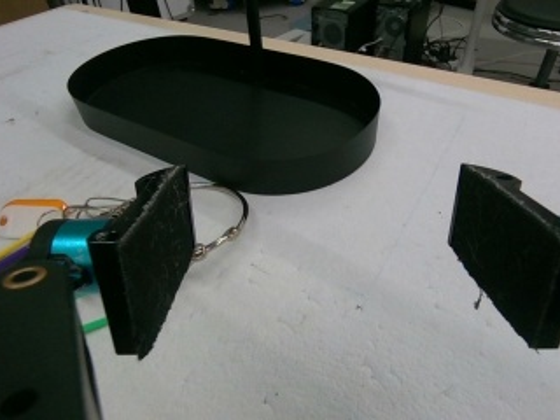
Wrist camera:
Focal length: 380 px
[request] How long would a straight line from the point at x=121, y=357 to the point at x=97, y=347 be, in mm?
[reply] about 15 mm
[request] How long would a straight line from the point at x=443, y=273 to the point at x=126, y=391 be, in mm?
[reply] about 168 mm
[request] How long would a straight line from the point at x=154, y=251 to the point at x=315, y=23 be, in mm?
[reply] about 1631 mm
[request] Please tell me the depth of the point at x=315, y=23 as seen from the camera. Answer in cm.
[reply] about 152.0 cm
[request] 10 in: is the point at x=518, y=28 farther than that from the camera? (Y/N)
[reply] Y
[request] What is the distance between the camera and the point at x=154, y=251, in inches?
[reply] about 3.4 in
